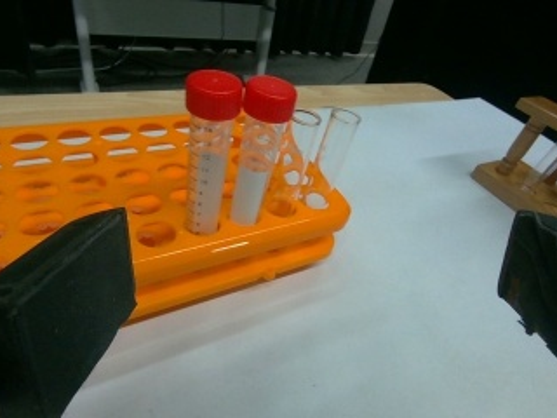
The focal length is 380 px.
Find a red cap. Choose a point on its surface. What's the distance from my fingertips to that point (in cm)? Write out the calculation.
Where the fingertips would meet: at (312, 234), depth ~ 11.4 cm
Red cap: at (211, 84), depth ~ 13.4 cm
Forward = object depth - fingertip depth = 13.4 - 11.4 = 2.0 cm
Right of the fingertips ~ -3.4 cm
Down from the fingertips ~ -5.2 cm
Distance = sqrt(forward**2 + right**2 + down**2) = sqrt(2.0**2 + (-3.4)**2 + (-5.2)**2) = 6.5 cm
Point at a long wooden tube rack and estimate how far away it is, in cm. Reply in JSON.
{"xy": [502, 175], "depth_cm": 35.9}
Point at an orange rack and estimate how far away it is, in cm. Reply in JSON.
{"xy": [7, 182], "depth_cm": 18.3}
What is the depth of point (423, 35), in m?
1.28
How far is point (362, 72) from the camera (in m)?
2.38
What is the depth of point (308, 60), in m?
2.37
